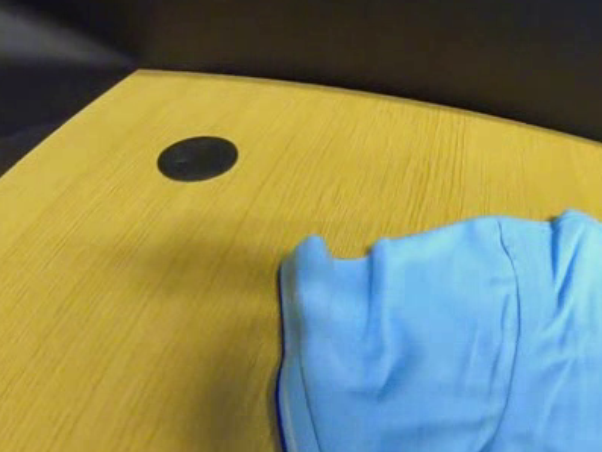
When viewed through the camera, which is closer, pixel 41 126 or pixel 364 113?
pixel 364 113

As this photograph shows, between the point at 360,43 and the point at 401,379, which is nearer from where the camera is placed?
the point at 401,379

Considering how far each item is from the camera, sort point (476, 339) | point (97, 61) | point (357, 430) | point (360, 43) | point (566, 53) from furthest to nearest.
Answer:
point (97, 61) → point (360, 43) → point (566, 53) → point (476, 339) → point (357, 430)

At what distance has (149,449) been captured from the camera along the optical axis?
160 mm

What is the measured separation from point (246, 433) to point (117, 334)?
0.078 meters

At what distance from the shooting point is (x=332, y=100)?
369mm

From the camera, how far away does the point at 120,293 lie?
22.1 cm

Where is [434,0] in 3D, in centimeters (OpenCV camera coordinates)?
(8.0, -16.4, 27.3)

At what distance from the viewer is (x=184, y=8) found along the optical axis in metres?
0.328

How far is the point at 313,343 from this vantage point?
19.8cm

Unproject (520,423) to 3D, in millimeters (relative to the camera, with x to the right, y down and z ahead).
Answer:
(88, 90, 169)

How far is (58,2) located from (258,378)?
0.357m

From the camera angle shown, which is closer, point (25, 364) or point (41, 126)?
point (25, 364)

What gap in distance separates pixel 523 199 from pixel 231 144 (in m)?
0.190

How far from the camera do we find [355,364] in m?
0.194

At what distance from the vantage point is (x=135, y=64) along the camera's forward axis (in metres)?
0.398

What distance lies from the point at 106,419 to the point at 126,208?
0.466 ft

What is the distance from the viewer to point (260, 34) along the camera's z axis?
34.0cm

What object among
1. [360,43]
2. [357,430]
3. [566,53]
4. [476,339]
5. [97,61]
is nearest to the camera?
[357,430]

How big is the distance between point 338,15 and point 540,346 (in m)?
0.263

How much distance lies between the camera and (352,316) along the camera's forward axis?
0.703 feet

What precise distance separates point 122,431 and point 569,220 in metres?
0.267

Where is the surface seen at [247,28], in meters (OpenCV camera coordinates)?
(-0.042, -0.168, 0.338)
